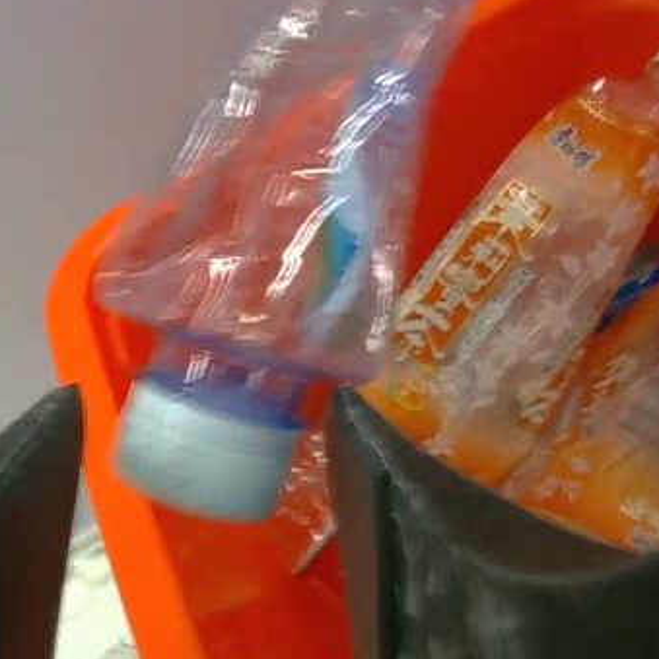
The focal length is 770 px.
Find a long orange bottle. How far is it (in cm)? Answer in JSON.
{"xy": [494, 319], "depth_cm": 30.8}
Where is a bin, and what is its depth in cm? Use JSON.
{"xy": [243, 642], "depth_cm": 23.7}
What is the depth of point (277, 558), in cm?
34.3
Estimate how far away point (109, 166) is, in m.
0.470
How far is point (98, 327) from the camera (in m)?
0.296
